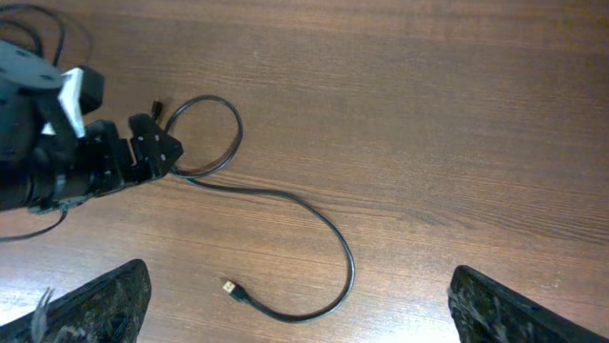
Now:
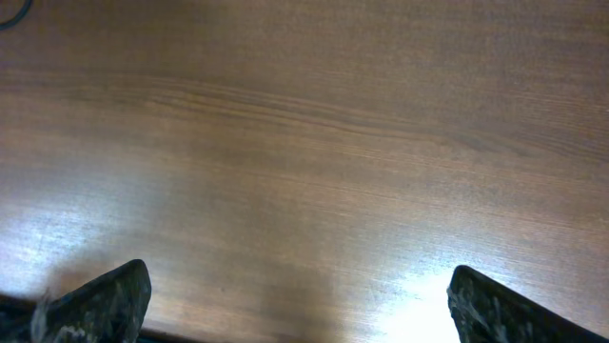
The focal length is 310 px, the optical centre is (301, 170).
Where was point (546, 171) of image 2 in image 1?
[490, 242]
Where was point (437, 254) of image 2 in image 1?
[405, 324]
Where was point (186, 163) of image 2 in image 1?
[169, 239]
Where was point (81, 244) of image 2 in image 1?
hidden
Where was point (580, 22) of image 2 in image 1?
[496, 123]
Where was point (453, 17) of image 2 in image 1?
[400, 116]
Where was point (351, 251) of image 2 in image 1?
[325, 323]
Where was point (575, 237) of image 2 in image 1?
hidden
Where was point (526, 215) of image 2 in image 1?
hidden
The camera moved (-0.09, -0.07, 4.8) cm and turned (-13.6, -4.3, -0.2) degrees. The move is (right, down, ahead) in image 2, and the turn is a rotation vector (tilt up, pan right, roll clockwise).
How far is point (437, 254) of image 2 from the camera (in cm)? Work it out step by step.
Same point in image 1: (405, 324)
Lens distortion: small
Corrected for the turn = (405, 324) rotated by (13.6, 4.3, 0.2) degrees = (421, 244)
Shift in x = 421 - 437 = -16 px
Pixels from centre = 421 - 301 = 120 px
Depth = (focal length * move right - pixels from centre * move ahead) / shift = (310 * (-0.09) - 120 * 4.8) / (-16) = (-27.9 - 576) / (-16) = -603.9 / (-16) = 37.7 cm
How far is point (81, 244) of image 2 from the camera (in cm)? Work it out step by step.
Same point in image 1: hidden, so can't triangulate
Depth: about 44.4 cm
